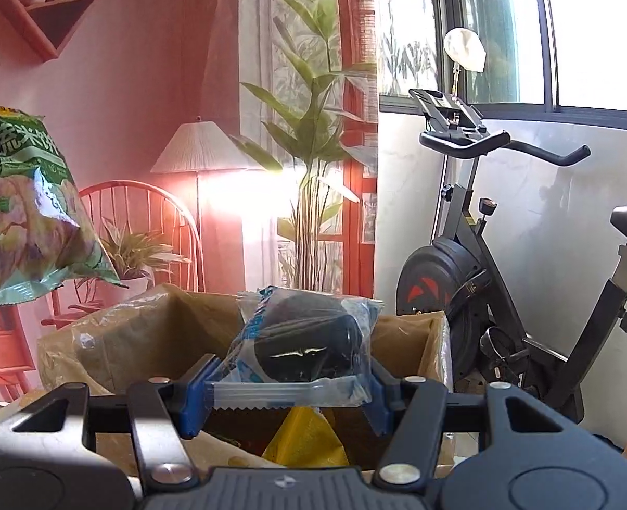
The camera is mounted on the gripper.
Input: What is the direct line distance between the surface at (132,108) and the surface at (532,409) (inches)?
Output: Going straight from the surface at (132,108) to the surface at (532,409) covers 36.9 inches.
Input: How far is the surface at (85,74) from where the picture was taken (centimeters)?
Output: The z-distance from the camera to the surface at (85,74) is 72.4 centimeters.
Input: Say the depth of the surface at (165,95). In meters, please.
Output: Relative to the camera, the surface at (165,95) sits at a depth of 0.810 meters.
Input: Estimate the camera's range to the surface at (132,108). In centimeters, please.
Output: Looking through the camera, the surface at (132,108) is about 79.2 centimeters away.
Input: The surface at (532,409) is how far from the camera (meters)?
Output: From the viewpoint of this photo, the surface at (532,409) is 0.073 meters away.
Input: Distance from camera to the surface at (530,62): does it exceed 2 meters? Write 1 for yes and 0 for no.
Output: 0
